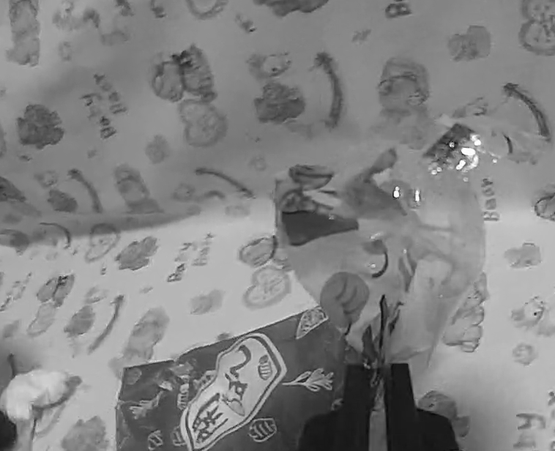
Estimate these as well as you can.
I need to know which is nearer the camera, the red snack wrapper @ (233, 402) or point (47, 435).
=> It's the red snack wrapper @ (233, 402).
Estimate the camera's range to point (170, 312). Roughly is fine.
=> About 242 millimetres.
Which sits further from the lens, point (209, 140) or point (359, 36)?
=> That would be point (209, 140).
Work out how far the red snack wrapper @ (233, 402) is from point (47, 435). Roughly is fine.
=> Looks like 134 millimetres.
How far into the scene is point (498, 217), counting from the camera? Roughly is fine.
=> That's 218 millimetres.
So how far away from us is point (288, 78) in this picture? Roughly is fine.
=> Close to 198 millimetres.
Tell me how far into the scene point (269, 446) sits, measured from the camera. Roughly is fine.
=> 140 millimetres.
